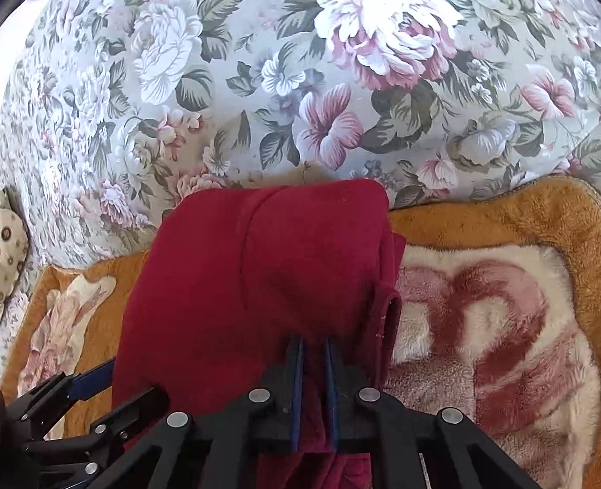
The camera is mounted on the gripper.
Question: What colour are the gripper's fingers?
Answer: The gripper's fingers are black.

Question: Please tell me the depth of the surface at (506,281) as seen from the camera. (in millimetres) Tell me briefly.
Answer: Roughly 137 mm from the viewpoint.

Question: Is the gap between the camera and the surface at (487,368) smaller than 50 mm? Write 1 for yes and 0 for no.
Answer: 0

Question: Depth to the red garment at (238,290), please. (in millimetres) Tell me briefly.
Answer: The camera is 129 mm from the red garment at (238,290).

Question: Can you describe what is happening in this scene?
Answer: A black two-fingered gripper is reaching toward a piece of folded dark red fabric. The fabric rests on a plush brown and cream patterned cover, with a floral-print cloth surface behind it.

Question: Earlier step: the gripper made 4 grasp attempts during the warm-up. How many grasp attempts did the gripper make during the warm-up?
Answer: The gripper made 4 grasp attempts during the warm-up.

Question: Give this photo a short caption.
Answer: Gripper at a folded cloth

